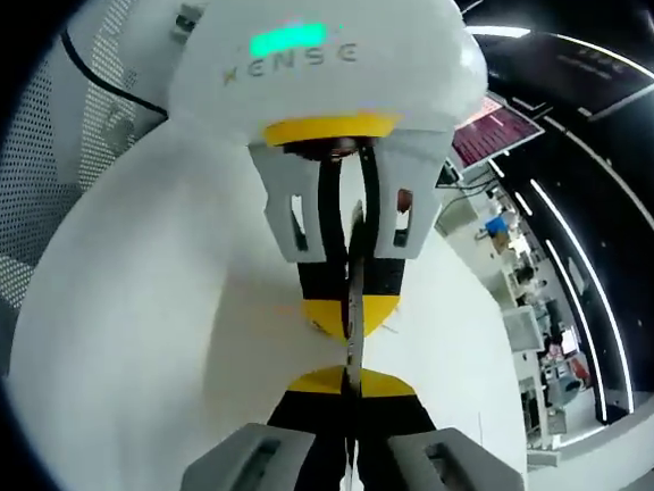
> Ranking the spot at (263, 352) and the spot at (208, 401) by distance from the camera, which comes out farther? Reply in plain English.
In terms of distance to the camera, between the spot at (263, 352) and the spot at (208, 401) the larger belongs to the spot at (263, 352).
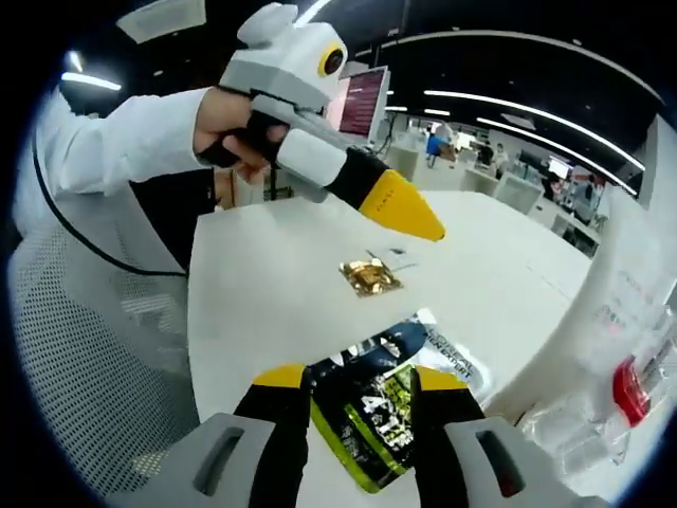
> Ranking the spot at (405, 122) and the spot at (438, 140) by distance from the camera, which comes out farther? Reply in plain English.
In terms of distance to the camera, between the spot at (405, 122) and the spot at (438, 140) the larger belongs to the spot at (405, 122).
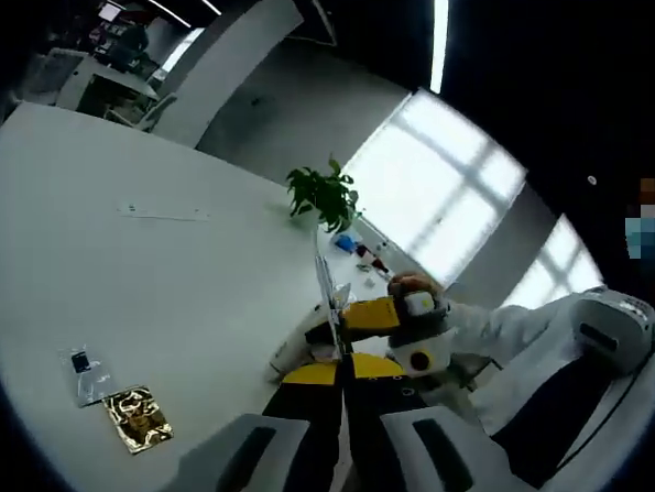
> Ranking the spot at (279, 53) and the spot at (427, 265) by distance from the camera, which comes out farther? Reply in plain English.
In terms of distance to the camera, between the spot at (279, 53) and the spot at (427, 265) the larger belongs to the spot at (279, 53).
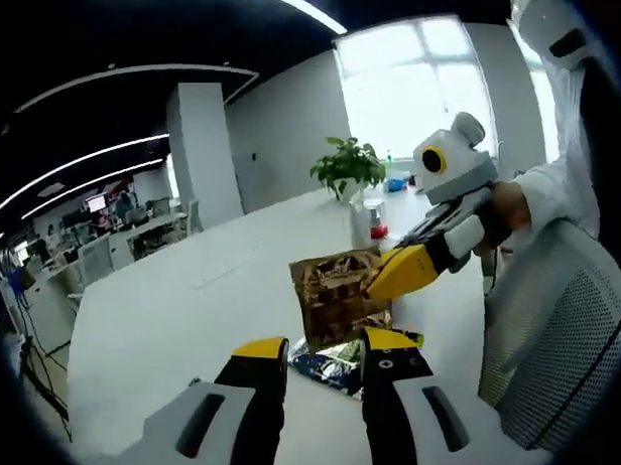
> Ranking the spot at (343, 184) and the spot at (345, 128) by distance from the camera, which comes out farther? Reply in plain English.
In terms of distance to the camera, between the spot at (343, 184) and the spot at (345, 128) the larger belongs to the spot at (345, 128).
